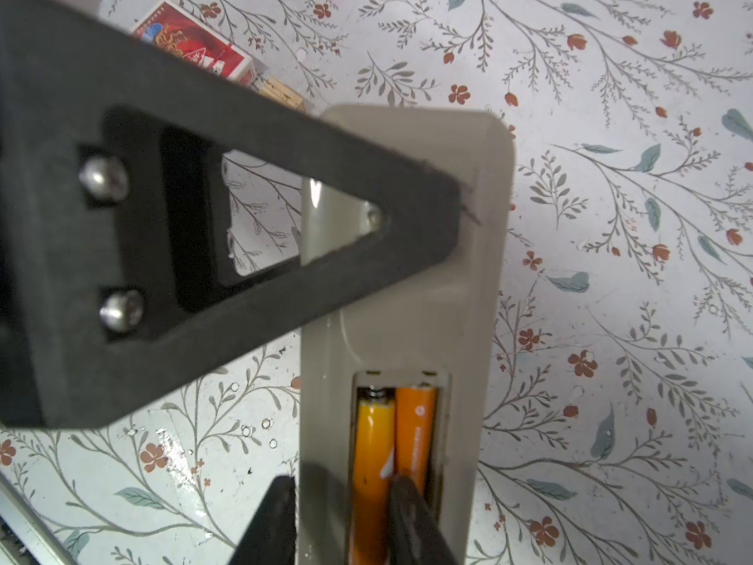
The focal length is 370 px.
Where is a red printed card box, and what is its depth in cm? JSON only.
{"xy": [194, 41], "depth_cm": 27.2}
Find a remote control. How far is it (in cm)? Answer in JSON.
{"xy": [408, 307], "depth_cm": 8.4}
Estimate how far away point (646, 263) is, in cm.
25.2
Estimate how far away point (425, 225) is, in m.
0.074
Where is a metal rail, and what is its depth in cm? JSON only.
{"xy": [3, 538], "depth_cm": 22.0}
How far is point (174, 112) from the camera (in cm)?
6.1
